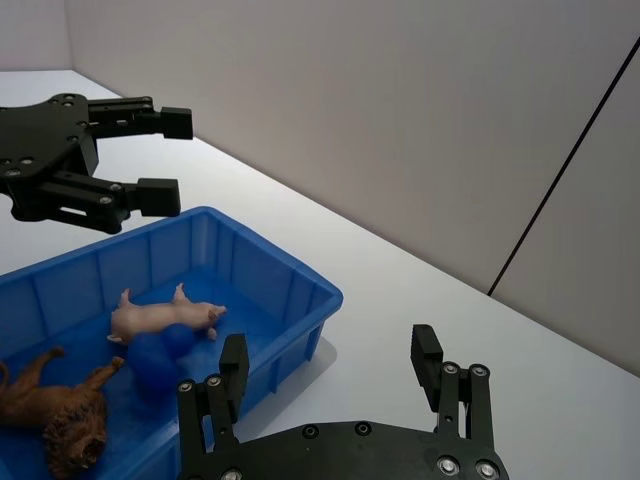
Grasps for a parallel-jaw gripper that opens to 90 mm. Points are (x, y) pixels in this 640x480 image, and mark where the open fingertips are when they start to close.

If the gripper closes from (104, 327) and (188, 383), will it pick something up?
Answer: Yes

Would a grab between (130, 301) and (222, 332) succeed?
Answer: No

